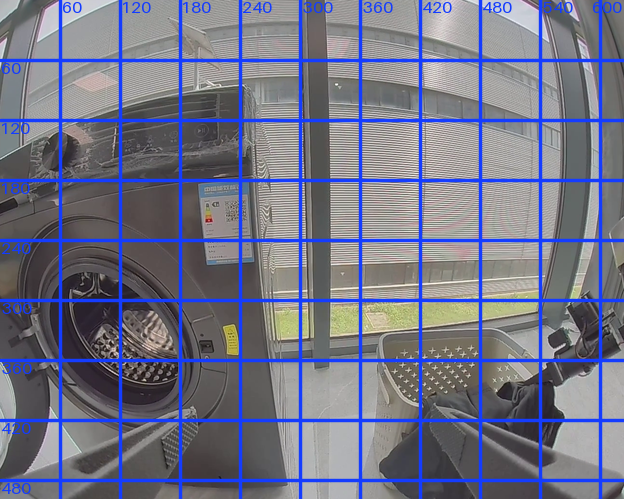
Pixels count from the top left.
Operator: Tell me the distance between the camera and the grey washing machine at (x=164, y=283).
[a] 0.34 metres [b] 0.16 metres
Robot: a
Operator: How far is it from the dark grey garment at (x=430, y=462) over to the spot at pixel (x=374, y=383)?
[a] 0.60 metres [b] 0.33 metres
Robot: a
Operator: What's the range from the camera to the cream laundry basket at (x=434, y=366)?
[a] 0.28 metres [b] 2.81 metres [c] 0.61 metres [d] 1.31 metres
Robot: c
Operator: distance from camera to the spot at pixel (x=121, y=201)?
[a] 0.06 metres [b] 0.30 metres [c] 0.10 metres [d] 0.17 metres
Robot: b
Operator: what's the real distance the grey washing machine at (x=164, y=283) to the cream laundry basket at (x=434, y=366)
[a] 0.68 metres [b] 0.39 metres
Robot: a
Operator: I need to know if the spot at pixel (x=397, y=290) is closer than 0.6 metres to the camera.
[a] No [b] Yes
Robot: a
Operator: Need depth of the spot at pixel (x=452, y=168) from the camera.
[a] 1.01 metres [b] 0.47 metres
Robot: a
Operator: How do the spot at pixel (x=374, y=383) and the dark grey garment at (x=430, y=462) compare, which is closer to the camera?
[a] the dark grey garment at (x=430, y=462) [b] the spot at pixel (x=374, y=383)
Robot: a
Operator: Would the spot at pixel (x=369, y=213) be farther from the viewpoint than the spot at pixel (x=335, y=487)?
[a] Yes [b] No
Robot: a
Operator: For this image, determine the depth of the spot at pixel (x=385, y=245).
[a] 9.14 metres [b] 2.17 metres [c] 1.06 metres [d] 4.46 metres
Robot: c
